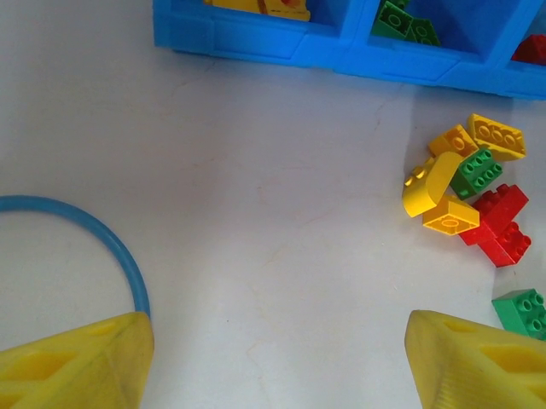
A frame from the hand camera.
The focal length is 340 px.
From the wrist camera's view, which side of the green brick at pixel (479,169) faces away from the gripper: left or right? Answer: Right.
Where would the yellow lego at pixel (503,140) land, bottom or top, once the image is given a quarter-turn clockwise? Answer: Bottom.
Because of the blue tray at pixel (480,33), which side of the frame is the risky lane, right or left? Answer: Right.
